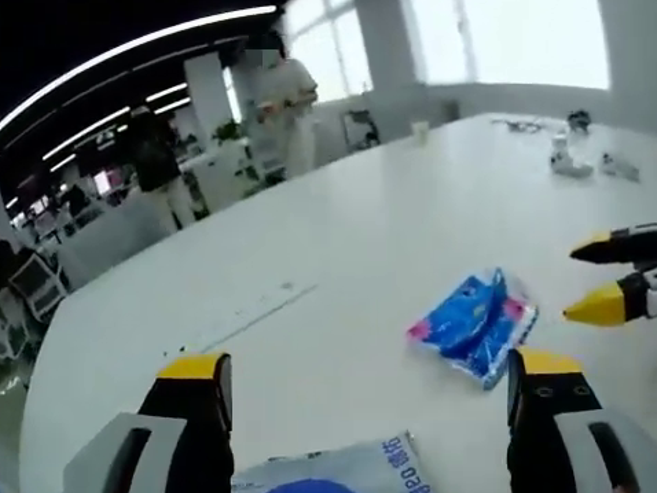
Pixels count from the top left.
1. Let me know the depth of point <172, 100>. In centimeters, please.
Estimated at 444 cm.
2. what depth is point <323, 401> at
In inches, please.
Somewhere near 11 in.
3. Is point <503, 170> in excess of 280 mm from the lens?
yes
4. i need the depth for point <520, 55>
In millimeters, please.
It's roughly 1390 mm from the lens.
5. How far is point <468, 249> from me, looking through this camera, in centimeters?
The camera is 42 cm from point <468, 249>.
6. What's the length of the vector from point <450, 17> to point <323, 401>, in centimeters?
260 cm
